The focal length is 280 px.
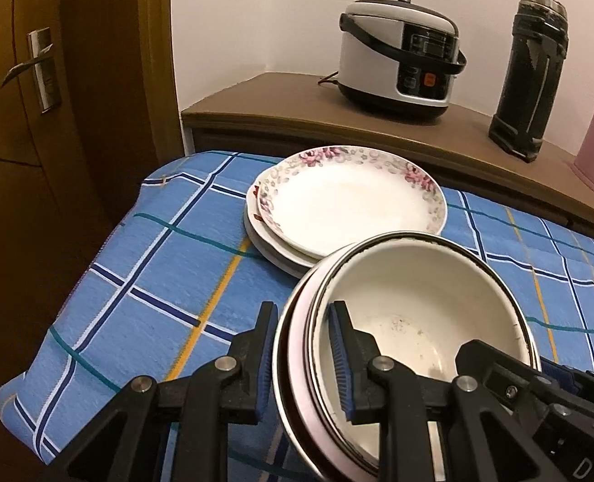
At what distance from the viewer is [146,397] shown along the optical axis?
6.0cm

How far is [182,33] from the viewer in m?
0.32

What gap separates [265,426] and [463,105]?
2.675 feet

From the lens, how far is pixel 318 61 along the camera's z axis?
0.64m

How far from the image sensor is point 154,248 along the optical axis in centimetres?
23.9

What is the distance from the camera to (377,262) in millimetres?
123

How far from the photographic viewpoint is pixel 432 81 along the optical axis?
0.35 m

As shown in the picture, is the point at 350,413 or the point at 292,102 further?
the point at 292,102

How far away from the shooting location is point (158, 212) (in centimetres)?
27.5

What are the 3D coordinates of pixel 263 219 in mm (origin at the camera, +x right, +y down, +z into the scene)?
(-28, -18, 230)

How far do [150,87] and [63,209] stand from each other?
0.30 m

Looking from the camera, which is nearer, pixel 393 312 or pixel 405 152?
pixel 393 312

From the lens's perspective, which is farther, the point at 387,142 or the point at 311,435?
the point at 387,142

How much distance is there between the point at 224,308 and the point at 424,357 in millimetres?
143

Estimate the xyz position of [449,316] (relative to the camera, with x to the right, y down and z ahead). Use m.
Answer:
(0.082, 0.041, 0.132)

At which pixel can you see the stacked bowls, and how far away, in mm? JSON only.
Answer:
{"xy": [416, 334], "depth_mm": 140}

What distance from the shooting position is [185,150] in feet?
1.46

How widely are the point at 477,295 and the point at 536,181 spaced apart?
36.5 centimetres
